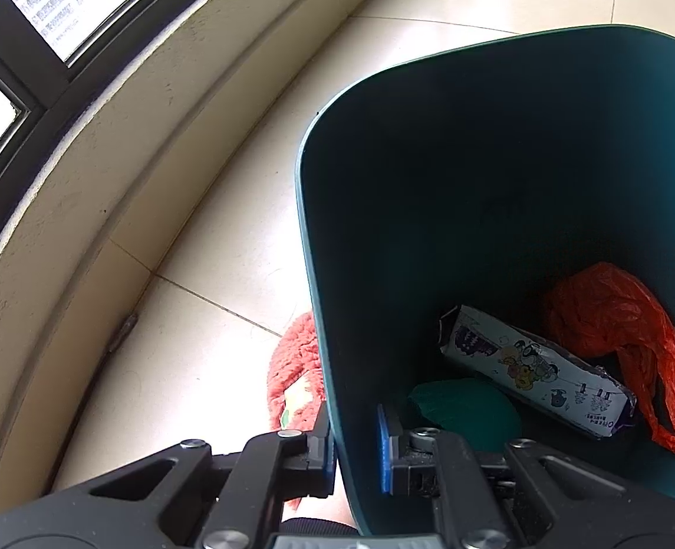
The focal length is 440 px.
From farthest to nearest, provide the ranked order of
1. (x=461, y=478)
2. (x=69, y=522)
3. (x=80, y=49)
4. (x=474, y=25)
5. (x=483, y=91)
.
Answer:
(x=474, y=25) > (x=80, y=49) > (x=483, y=91) > (x=461, y=478) > (x=69, y=522)

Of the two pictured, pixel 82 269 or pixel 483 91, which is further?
pixel 82 269

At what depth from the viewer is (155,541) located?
58mm

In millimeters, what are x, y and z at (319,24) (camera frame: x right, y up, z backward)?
(-36, 438, -685)

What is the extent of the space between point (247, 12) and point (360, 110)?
0.514 meters

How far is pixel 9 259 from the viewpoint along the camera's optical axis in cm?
37.9

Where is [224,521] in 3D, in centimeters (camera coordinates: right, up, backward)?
(-2.0, -4.2, -6.6)

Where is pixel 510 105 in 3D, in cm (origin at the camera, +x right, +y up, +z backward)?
(8.7, 8.8, -20.2)

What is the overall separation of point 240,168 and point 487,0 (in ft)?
1.798

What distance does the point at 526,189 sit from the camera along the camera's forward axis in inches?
9.99

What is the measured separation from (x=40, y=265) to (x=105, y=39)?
0.286 metres

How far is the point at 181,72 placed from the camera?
19.94 inches

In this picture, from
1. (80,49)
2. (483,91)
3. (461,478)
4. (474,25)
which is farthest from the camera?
(474,25)

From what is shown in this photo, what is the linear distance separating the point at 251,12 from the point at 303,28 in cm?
12.2

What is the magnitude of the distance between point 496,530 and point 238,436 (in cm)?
40.6

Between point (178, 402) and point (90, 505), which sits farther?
point (178, 402)

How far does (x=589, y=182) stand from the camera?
0.252 metres

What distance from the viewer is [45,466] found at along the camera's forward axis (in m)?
0.456

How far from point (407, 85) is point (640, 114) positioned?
0.142 meters

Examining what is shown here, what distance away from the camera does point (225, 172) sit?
24.19 inches

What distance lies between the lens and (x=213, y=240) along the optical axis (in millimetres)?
558

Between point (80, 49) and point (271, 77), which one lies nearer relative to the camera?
point (80, 49)

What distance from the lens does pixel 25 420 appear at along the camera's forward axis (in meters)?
0.423
